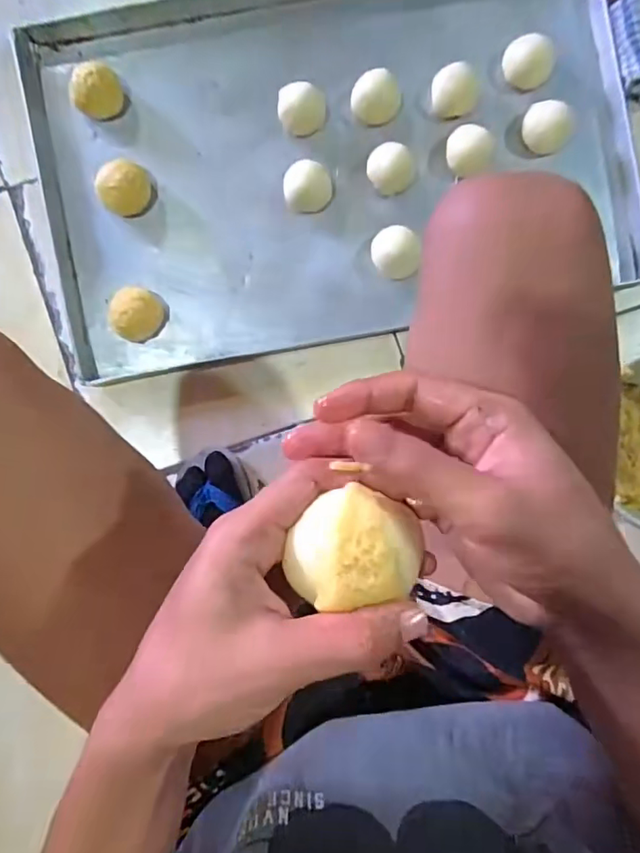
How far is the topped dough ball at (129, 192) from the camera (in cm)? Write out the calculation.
Edges: (94, 188), (156, 188)
Actual span: about 7.7 cm
Apparent span = 156 - 94 = 62 px
Focal length: about 530 px
Depth = focal length * actual span / apparent span = 530 * 7.7 / 62 = 65.8 cm
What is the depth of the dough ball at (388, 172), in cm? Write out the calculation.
Edges: (390, 141), (390, 196)
Actual span: about 6.8 cm
Apparent span = 196 - 141 = 55 px
Depth = focal length * actual span / apparent span = 530 * 6.8 / 55 = 65.5 cm
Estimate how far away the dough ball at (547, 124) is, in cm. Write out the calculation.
Edges: (547, 99), (547, 156)
Actual span: about 7.0 cm
Apparent span = 156 - 99 = 57 px
Depth = focal length * actual span / apparent span = 530 * 7.0 / 57 = 65.1 cm
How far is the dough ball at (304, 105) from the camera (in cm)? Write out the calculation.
Edges: (301, 81), (301, 137)
Actual span: about 7.1 cm
Apparent span = 137 - 81 = 56 px
Depth = focal length * actual span / apparent span = 530 * 7.1 / 56 = 67.2 cm
